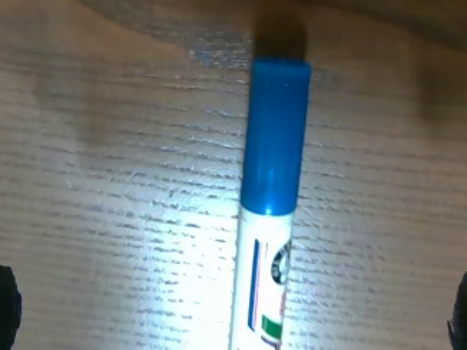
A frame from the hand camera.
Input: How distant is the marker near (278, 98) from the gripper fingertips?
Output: 4.6 cm
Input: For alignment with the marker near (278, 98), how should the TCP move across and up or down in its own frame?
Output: 1.3 cm to the right; 3.0 cm up
